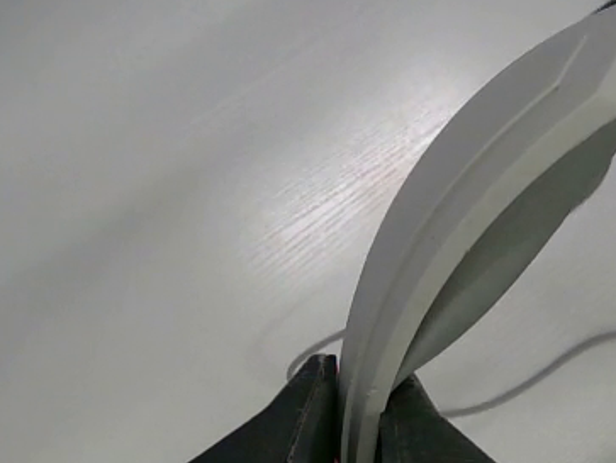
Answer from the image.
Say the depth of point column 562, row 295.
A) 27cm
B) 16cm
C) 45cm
C
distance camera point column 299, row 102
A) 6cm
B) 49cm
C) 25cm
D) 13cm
B
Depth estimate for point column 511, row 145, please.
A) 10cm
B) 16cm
A
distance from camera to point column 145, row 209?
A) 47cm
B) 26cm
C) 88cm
A
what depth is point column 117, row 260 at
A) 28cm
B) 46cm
B
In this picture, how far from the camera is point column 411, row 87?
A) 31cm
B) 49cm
B
